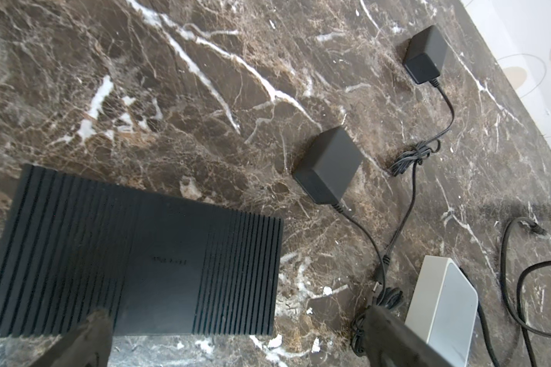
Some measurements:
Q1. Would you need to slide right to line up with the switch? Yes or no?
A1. no

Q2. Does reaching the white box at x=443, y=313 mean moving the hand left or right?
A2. right

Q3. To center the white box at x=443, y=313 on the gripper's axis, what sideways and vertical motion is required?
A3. right 19.8 centimeters and down 13.1 centimeters

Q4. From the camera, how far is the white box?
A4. 24.5 centimeters

